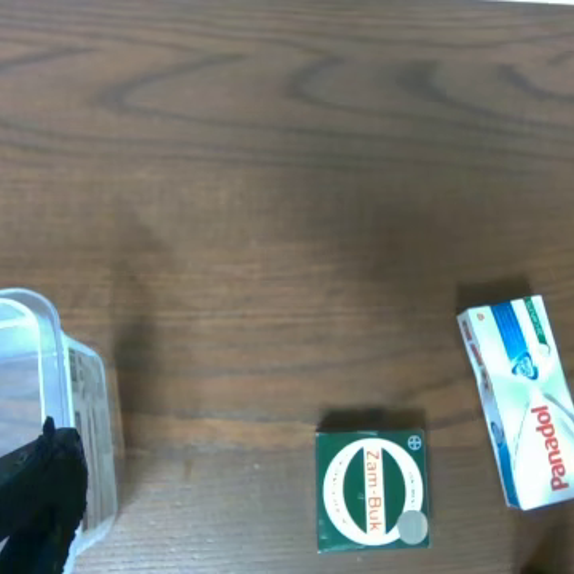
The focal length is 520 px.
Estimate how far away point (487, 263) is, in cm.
35.8
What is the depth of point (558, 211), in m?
0.375
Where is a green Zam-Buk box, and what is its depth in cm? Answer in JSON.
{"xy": [370, 463], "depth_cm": 29.0}
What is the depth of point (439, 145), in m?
0.380
